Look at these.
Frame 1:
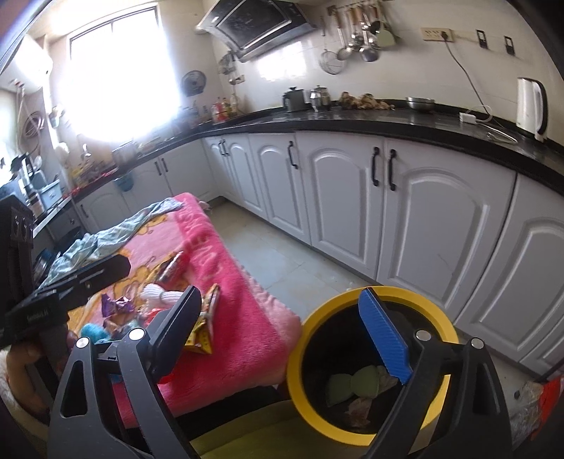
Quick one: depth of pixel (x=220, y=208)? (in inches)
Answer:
Its depth is about 77.9 inches.
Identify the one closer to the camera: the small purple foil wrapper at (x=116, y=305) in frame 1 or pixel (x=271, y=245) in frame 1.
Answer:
Closer: the small purple foil wrapper at (x=116, y=305) in frame 1
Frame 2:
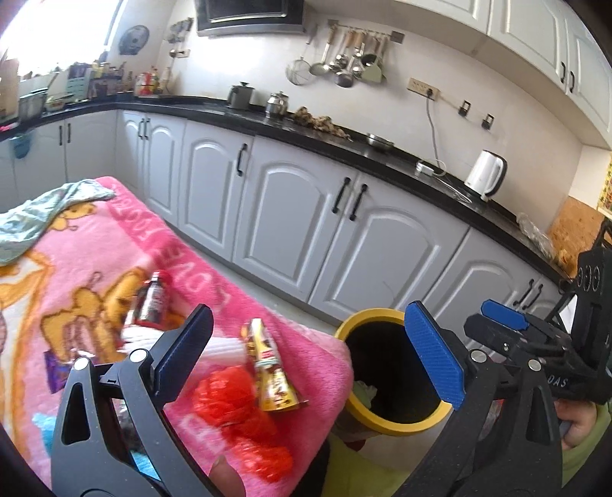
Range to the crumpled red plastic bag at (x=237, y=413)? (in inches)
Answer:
Roughly 6.0 inches.
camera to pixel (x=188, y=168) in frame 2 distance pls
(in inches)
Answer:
Looks like 37.7 inches.
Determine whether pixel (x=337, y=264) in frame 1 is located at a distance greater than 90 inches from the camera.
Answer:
no
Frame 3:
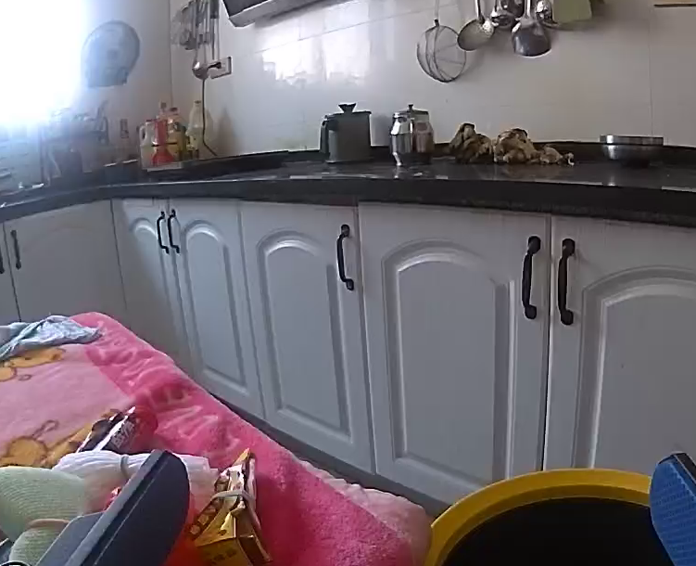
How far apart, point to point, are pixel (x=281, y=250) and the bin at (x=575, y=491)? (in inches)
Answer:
That's roughly 35.8 inches.
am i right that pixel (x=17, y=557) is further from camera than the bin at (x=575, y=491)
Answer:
no
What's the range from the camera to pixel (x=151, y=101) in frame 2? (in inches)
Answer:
Approximately 36.7 inches.
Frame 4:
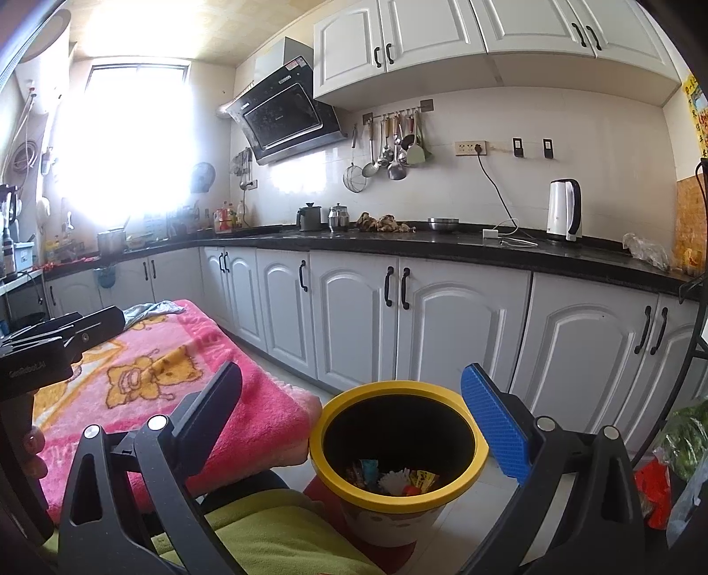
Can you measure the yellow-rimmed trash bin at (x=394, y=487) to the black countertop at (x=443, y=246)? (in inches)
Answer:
23.0 inches or so.
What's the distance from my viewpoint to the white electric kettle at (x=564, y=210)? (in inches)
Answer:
The camera is 28.2 inches from the white electric kettle at (x=564, y=210).
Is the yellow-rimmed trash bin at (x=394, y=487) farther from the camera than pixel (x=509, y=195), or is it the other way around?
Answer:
I'd go with pixel (x=509, y=195).
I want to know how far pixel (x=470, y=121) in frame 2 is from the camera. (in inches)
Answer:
Looks like 33.9 inches.
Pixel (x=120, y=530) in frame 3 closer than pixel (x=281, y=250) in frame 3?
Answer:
yes
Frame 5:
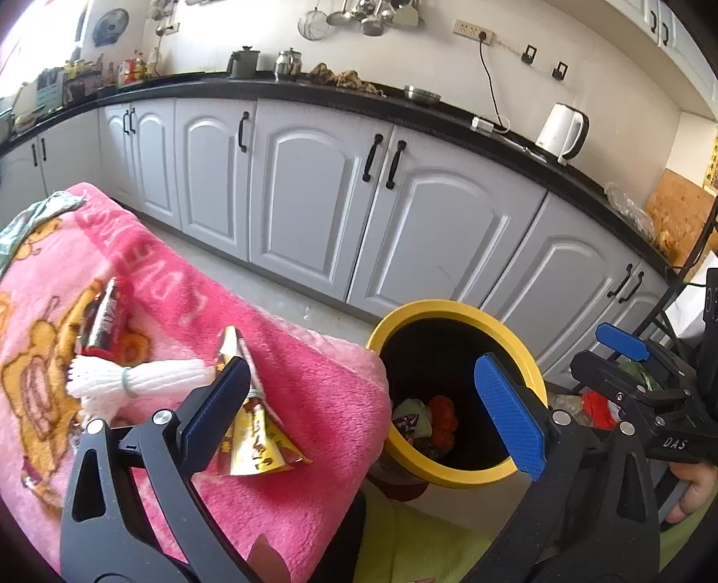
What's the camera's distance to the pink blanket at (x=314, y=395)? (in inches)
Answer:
8.3 inches.
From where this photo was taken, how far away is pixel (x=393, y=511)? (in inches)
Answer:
Close to 8.4 inches.
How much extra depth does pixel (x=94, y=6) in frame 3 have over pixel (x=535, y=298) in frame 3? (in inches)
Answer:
That's about 53.6 inches.
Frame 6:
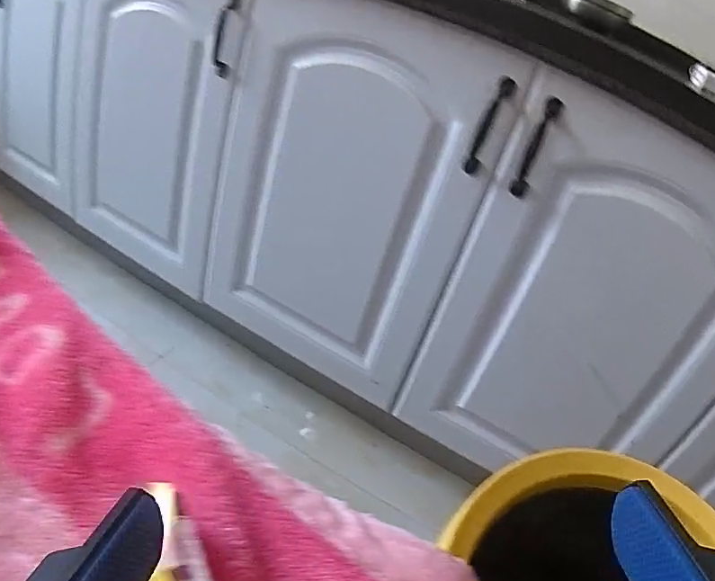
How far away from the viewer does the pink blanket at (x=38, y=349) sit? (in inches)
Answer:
I'd say 9.4 inches.
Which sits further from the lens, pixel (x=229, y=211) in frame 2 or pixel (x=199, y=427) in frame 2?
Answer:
Pixel (x=229, y=211) in frame 2, by depth.
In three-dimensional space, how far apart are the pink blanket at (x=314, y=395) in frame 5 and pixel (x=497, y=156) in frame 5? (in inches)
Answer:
Roughly 22.9 inches.
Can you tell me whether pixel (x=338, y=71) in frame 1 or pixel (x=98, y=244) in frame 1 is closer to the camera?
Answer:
Looks like pixel (x=98, y=244) in frame 1.
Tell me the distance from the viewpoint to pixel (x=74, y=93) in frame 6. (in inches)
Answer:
About 37.0 inches from the camera.
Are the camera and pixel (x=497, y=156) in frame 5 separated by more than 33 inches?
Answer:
no
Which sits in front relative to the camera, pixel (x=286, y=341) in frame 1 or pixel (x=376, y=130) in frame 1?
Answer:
Pixel (x=286, y=341) in frame 1 is nearer the lens.
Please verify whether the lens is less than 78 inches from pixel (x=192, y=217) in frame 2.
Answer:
yes
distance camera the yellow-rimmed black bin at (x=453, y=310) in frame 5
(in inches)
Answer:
The yellow-rimmed black bin at (x=453, y=310) in frame 5 sits about 16.0 inches away.
